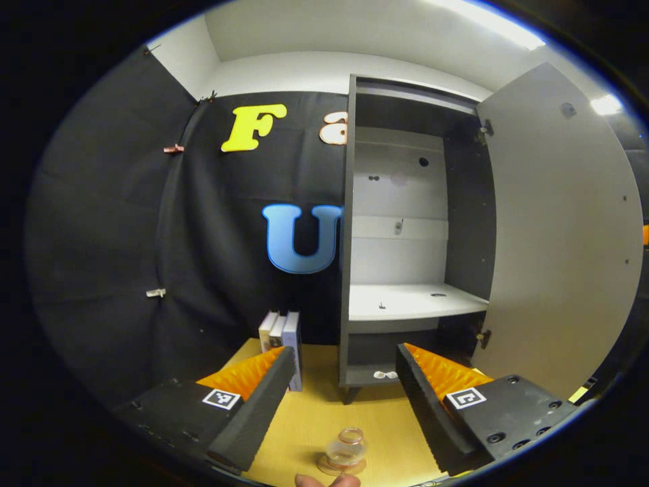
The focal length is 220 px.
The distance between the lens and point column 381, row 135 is 25.1 inches.
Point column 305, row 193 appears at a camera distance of 32.1 inches.
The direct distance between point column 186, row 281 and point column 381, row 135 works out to 40.1 inches.
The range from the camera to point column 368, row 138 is 25.2 inches.
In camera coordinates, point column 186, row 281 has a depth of 31.6 inches.
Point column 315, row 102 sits 33.6 inches from the camera.
